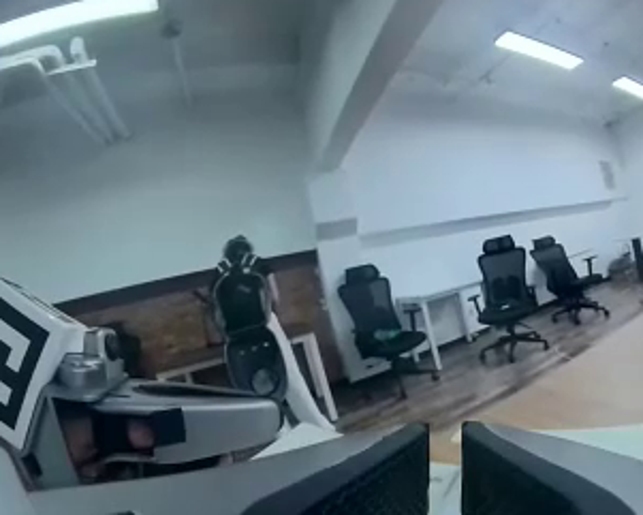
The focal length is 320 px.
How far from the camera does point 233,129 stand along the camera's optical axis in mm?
3176

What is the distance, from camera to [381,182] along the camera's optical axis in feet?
10.776

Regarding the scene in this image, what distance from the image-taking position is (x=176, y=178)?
3.050m

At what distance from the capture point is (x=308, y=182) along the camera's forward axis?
3.039 m

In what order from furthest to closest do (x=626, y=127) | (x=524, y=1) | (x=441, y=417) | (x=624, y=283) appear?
(x=626, y=127) > (x=624, y=283) > (x=524, y=1) > (x=441, y=417)

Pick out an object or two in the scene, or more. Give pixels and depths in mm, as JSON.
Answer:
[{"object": "green folder", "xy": [631, 443], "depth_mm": 163}]

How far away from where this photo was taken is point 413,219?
10.821 feet

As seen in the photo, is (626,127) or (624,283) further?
(626,127)

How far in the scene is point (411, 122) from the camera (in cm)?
340.7

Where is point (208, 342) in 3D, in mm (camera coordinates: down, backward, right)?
(736, -2973, -1025)

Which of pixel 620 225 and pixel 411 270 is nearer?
pixel 411 270

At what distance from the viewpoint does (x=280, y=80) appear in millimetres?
3209

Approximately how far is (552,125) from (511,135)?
3.322 feet

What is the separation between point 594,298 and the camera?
313.2 centimetres

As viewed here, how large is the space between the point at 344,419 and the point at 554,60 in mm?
3890

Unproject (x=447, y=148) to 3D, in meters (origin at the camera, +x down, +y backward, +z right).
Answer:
(-1.298, -3.447, 1.388)

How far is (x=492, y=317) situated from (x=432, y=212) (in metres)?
1.374

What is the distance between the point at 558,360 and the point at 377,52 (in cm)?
250.8
